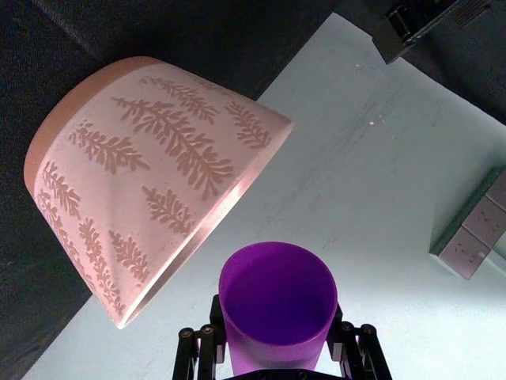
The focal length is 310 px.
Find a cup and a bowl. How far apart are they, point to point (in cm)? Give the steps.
Cup: pixel (277, 304), depth ≈ 16.5 cm
Bowl: pixel (151, 175), depth ≈ 11.1 cm
Difference across the image ≈ 8.2 cm
Depth difference = 16.5 - 11.1 = 5.4 cm
Distance = sqrt(difference across the image^2 + depth difference^2) = sqrt(8.2^2 + 5.4^2) = 9.8 cm
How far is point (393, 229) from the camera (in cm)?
72.8
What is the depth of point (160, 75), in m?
0.136
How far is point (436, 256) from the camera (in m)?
0.717
